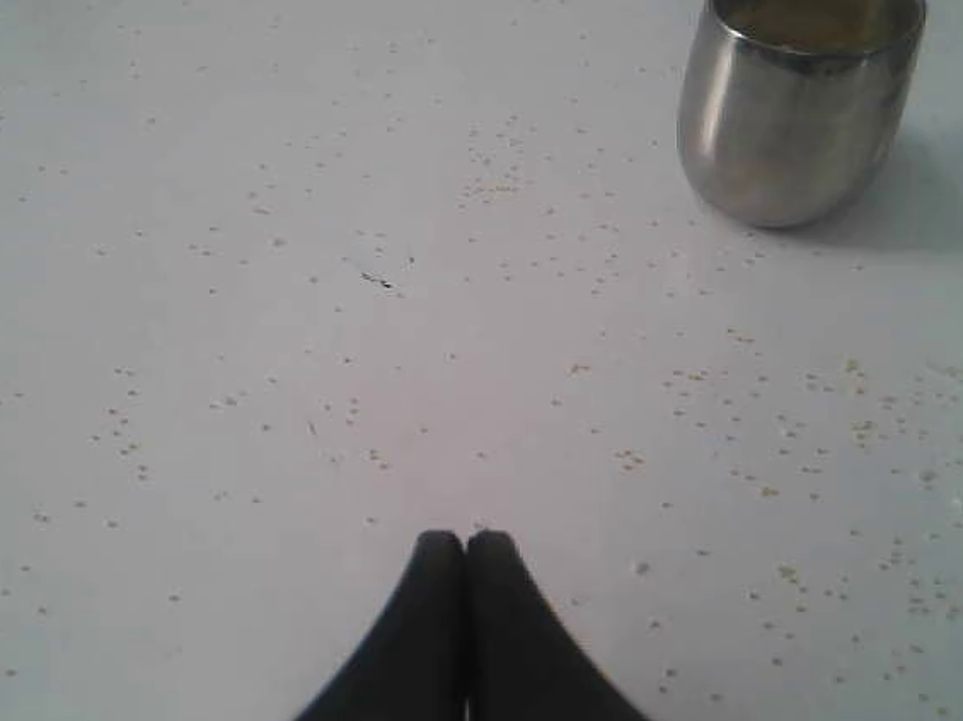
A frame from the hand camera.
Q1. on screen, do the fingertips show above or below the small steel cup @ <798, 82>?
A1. below

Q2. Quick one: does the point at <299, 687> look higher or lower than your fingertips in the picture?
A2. lower

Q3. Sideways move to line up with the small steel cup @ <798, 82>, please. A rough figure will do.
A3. 11 cm to the right

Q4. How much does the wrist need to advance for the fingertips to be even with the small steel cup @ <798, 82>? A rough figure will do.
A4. roughly 18 cm

